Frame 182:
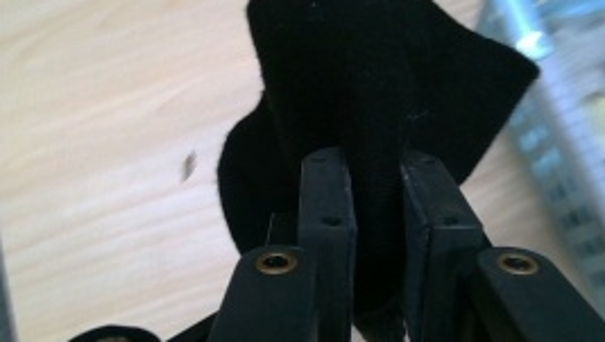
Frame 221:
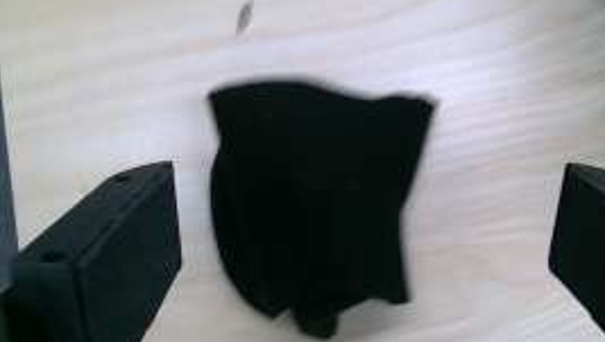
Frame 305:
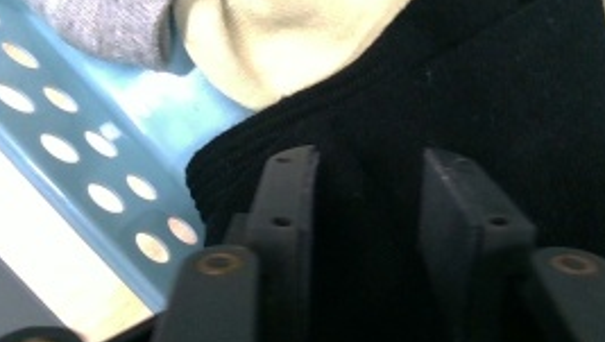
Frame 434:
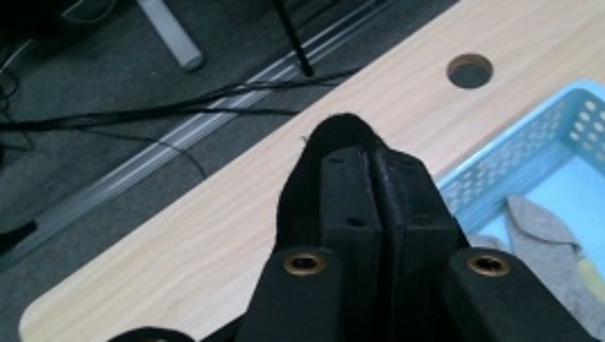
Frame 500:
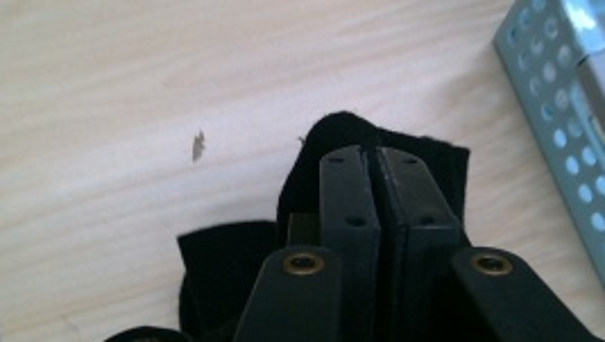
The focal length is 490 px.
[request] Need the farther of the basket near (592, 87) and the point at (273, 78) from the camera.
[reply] the point at (273, 78)
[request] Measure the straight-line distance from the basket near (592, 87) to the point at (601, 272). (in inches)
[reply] 4.1 inches
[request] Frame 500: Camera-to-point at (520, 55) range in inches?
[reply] 10.0 inches
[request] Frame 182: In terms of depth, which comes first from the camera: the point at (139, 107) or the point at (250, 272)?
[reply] the point at (250, 272)
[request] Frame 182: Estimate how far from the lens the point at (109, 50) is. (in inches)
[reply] 12.3 inches
